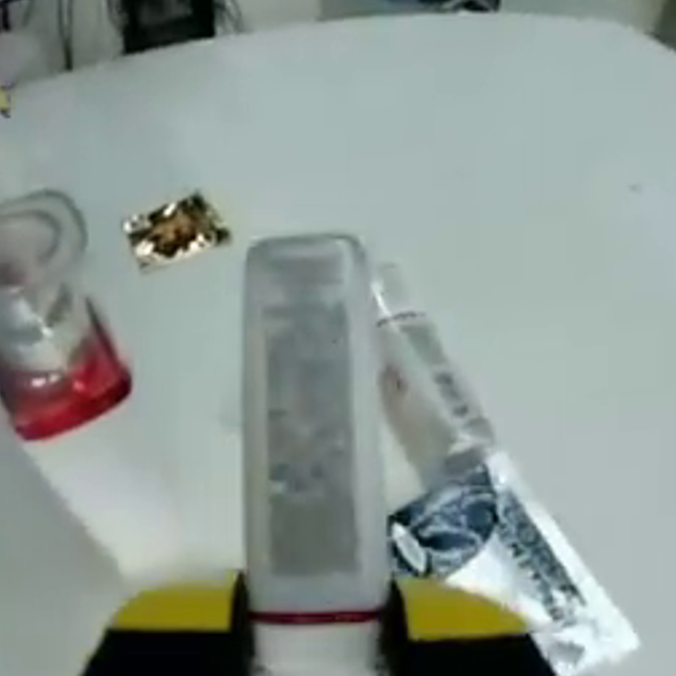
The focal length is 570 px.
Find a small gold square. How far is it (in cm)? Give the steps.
Pixel: (181, 226)
Endpoints: (133, 247), (218, 214)
Size in the image = √((218 − 133)² + (247 − 214)²) = 91 px
Actual size ≈ 6.4 cm
Distance = focal length × actual size / size in the image = 570 × 6.4 / 91 = 40.1 cm
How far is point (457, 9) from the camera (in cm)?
299.9
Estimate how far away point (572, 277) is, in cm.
36.0
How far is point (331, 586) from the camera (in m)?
0.099
